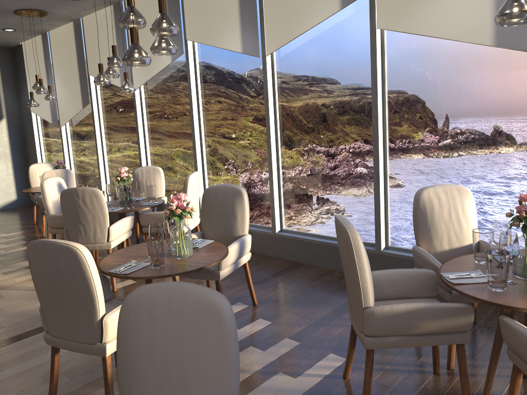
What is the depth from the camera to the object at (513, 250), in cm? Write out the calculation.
Opposite edges: (507, 229), (513, 284)
Real span parallel to the image plane ≈ 26.8 cm
Span in the image = sqrt((513 - 507)^2 + (284 - 229)^2) = 55 px
Focal length ≈ 460 px
Distance from the camera = focal length * real span / span in the image = 460 * 26.8 / 55 = 224.1 cm
